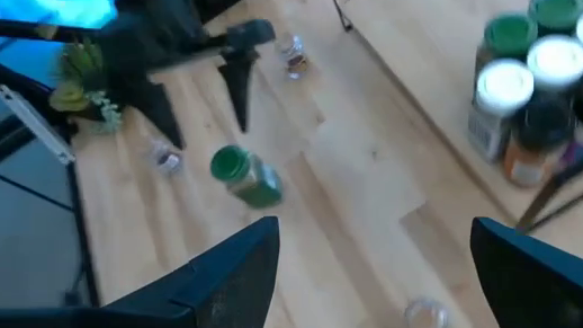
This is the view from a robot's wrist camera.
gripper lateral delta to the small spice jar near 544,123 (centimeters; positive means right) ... 14.8
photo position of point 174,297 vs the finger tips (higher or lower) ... lower
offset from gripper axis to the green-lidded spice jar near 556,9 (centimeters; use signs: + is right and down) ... [17.9, -7.6]
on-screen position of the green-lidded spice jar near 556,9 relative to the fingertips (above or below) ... above
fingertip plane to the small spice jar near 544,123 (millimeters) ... 186
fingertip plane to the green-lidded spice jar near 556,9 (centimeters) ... 25.5
